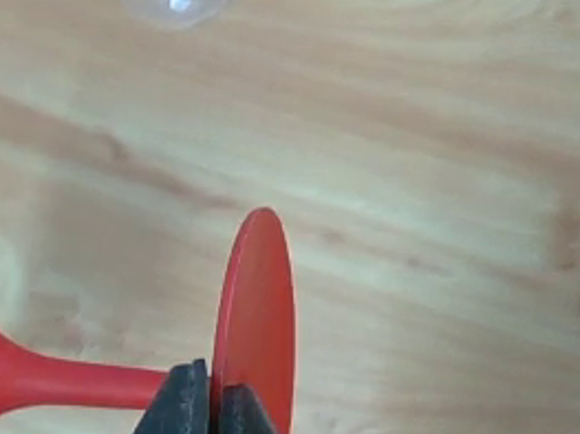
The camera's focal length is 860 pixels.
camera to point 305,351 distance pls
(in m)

0.39

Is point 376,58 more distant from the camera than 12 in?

yes

